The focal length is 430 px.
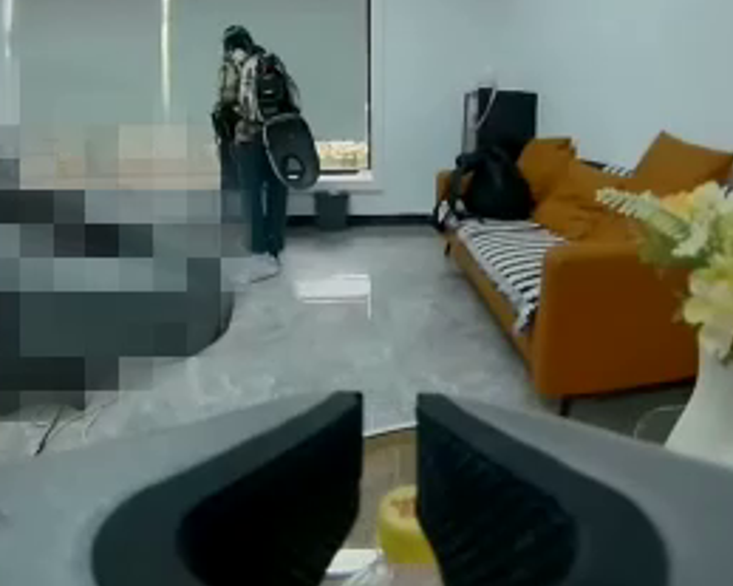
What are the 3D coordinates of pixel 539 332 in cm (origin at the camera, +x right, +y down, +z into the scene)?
(44.1, 11.4, 107.5)

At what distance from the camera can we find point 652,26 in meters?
1.263

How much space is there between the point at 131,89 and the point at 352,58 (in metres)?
2.009

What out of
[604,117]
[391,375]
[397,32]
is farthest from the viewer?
[397,32]

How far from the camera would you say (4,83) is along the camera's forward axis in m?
3.137

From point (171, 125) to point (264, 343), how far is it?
266.4 cm

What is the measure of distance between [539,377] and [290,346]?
973 millimetres

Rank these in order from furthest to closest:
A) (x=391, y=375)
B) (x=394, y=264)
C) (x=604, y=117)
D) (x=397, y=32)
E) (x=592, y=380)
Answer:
(x=397, y=32) > (x=394, y=264) > (x=604, y=117) > (x=391, y=375) > (x=592, y=380)

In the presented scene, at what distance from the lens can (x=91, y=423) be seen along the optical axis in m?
1.208

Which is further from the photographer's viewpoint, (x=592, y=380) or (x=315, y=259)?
(x=315, y=259)

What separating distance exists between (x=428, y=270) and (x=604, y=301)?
62.82 inches

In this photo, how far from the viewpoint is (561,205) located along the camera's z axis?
1774 millimetres

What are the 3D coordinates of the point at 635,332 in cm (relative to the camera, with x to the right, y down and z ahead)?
(70.1, 13.3, 103.4)

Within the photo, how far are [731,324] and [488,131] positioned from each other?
2.697m

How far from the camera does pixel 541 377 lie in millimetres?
1104

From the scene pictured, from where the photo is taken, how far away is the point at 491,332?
1823 mm

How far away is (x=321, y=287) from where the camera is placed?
7.599 ft

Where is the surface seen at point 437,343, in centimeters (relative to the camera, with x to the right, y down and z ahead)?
(28.4, 21.1, 175.6)

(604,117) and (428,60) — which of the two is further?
(428,60)

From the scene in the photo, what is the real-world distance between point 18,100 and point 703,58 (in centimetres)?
516.9

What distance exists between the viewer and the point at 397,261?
2.722 metres

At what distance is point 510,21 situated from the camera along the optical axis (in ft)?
8.801
